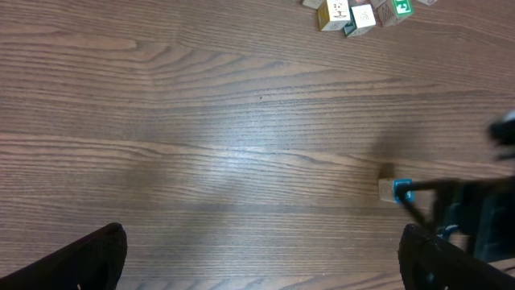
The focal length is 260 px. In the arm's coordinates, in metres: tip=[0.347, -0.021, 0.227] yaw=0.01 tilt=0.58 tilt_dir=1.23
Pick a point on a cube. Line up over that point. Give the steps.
Cube: at (392, 14)
Spot straight below the gripper: (215, 189)
Error right in the image ≈ 0.240 m
Error up in the image ≈ 0.245 m
Image right, in the arm's axes = (cos(yaw), sin(yaw)) = (cos(0.01), sin(0.01)) = (1.000, 0.010)
Image up, in the arm's axes = (-sin(yaw), cos(yaw)) = (-0.010, 1.000)
Move = error right × image right + error up × image up = 0.240 × (1.000, 0.010) + 0.245 × (-0.010, 1.000) = (0.238, 0.247) m
Goal = tip + move = (0.347, -0.021) + (0.238, 0.247) = (0.585, 0.226) m
Length of the move = √(0.238² + 0.247²) = 0.343 m
Lined up already (within 0.02 m)? 0.343 ≥ 0.02, so no
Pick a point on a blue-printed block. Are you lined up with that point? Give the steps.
Blue-printed block: at (408, 194)
Spot straight below the gripper: (215, 189)
Error right in the image ≈ 0.209 m
Error up in the image ≈ -0.003 m
Image right, in the arm's axes = (cos(yaw), sin(yaw)) = (cos(0.01), sin(0.01)) = (1.000, 0.010)
Image up, in the arm's axes = (-sin(yaw), cos(yaw)) = (-0.010, 1.000)
Move = error right × image right + error up × image up = 0.209 × (1.000, 0.010) + (-0.003) × (-0.010, 1.000) = (0.209, -0.001) m
Goal = tip + move = (0.347, -0.021) + (0.209, -0.001) = (0.556, -0.022) m
Length of the move = √(0.209² + (-0.001)²) = 0.209 m
Lined up (within 0.02 m)? 0.209 ≥ 0.02, so no
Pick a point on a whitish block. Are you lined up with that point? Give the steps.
Whitish block: at (336, 15)
Spot straight below the gripper: (215, 189)
Error right in the image ≈ 0.149 m
Error up in the image ≈ 0.226 m
Image right, in the arm's axes = (cos(yaw), sin(yaw)) = (cos(0.01), sin(0.01)) = (1.000, 0.010)
Image up, in the arm's axes = (-sin(yaw), cos(yaw)) = (-0.010, 1.000)
Move = error right × image right + error up × image up = 0.149 × (1.000, 0.010) + 0.226 × (-0.010, 1.000) = (0.147, 0.227) m
Goal = tip + move = (0.347, -0.021) + (0.147, 0.227) = (0.494, 0.206) m
Length of the move = √(0.147² + 0.227²) = 0.270 m
Lined up (within 0.02 m)? 0.270 ≥ 0.02, so no
